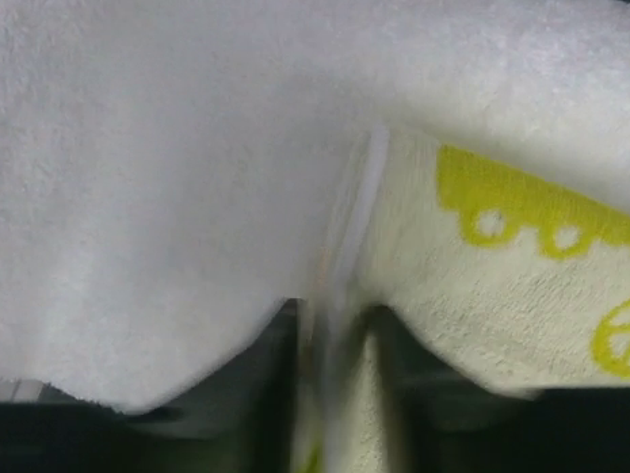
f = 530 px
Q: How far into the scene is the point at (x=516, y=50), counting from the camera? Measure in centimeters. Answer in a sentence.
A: The point at (x=516, y=50) has a depth from the camera of 14.3 centimeters.
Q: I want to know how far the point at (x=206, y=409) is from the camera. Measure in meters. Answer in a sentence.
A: Relative to the camera, the point at (x=206, y=409) sits at a depth of 0.076 meters.
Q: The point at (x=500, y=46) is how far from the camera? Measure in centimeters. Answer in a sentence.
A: Looking through the camera, the point at (x=500, y=46) is about 14.2 centimeters away.
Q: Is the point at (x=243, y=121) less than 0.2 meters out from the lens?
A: yep
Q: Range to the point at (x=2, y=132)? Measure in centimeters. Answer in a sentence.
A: Along the camera's viewing axis, the point at (x=2, y=132) is 12.4 centimeters out.
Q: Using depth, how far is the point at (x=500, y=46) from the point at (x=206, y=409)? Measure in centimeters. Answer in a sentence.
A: The 3D distance between the point at (x=500, y=46) and the point at (x=206, y=409) comes to 12.0 centimeters.
